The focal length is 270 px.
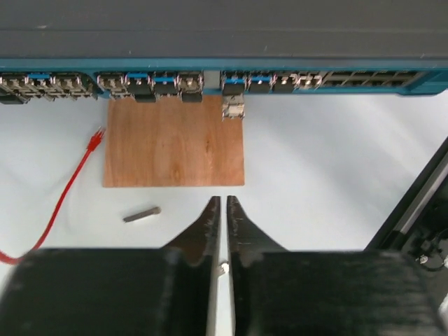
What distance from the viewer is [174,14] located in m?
0.150

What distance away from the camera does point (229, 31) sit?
0.492 ft

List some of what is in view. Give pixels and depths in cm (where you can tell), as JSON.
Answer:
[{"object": "brown wooden board", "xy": [175, 140], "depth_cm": 44.2}, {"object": "small silver-grey plug", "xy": [233, 106], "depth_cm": 17.3}, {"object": "red cable", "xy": [67, 192]}]

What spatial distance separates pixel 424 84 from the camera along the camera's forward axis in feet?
0.582

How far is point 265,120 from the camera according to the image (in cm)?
47.3

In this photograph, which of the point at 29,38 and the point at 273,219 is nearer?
the point at 29,38

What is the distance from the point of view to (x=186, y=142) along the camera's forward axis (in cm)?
44.3

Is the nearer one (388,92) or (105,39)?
(105,39)

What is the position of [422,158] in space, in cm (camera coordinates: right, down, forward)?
(35.4, -2.1, 48.8)

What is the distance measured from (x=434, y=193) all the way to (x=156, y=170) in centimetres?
48.2

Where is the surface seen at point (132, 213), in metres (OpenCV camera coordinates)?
(-0.149, 0.068, 0.429)

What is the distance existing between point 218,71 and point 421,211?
1.574 ft

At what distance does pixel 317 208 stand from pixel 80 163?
392 millimetres

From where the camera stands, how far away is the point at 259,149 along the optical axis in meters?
0.464

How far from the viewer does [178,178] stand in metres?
0.432

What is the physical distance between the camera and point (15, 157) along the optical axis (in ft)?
1.405

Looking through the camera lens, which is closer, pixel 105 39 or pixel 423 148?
pixel 105 39

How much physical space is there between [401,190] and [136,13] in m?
0.498
